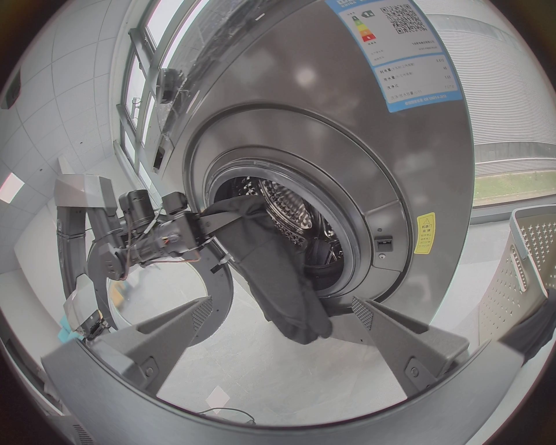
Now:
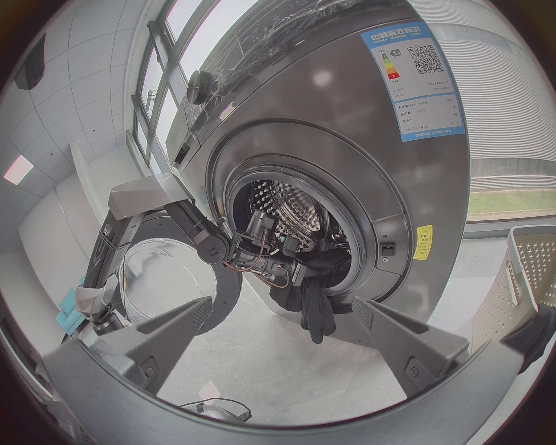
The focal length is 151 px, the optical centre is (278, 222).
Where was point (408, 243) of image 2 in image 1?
[407, 236]
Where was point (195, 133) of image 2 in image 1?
[167, 134]
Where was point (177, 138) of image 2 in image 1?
[153, 142]
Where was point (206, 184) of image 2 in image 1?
[184, 186]
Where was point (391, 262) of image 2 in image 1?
[389, 259]
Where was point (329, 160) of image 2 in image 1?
[306, 145]
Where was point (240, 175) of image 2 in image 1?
[216, 174]
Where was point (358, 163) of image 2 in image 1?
[340, 145]
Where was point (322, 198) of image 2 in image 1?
[302, 191]
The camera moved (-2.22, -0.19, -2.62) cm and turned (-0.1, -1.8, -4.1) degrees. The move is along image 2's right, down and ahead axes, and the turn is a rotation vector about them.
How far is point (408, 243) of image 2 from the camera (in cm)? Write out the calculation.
Match in image 1: (407, 236)
Lens distortion: too large to triangulate
Depth by eye ~ 15.5 cm
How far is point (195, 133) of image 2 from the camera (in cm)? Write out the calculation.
Match in image 1: (167, 134)
Lens distortion: too large to triangulate
Depth by eye ~ 25.0 cm
